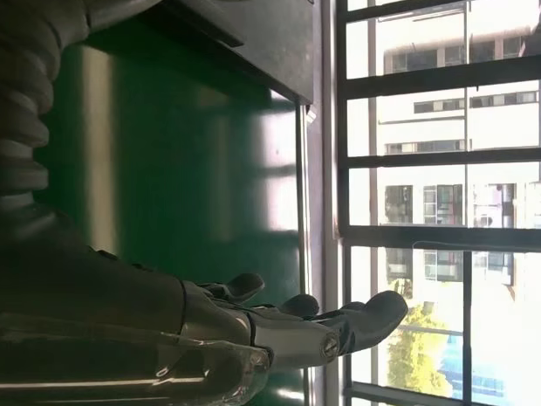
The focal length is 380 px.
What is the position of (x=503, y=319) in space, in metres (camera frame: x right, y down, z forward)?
(1.476, 0.743, 2.235)

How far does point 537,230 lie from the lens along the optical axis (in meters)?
2.110

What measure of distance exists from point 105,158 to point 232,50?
28.1 centimetres

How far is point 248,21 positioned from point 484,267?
2.291 metres

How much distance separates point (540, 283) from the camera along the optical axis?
2.122 m

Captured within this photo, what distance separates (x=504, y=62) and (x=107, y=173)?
251.4 cm

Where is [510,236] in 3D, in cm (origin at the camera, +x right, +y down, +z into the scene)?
(148.3, 20.5, 218.5)

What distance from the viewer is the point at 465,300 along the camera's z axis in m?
2.358

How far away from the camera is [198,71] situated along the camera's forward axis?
61.1 centimetres

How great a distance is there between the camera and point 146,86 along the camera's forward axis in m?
0.524

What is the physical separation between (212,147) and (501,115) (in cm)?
225.2

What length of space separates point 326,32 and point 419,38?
623mm

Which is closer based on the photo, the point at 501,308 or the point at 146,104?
the point at 146,104

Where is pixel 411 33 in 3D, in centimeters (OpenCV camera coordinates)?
(95.7, -114.7, 246.9)

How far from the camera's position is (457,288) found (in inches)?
93.88

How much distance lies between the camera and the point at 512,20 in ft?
7.093

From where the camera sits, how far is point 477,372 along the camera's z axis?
7.576 ft

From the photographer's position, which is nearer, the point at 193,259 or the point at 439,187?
the point at 193,259

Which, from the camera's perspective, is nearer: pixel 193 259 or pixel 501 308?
pixel 193 259

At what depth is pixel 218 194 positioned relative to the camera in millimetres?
673

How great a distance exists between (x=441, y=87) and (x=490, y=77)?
29.2 centimetres
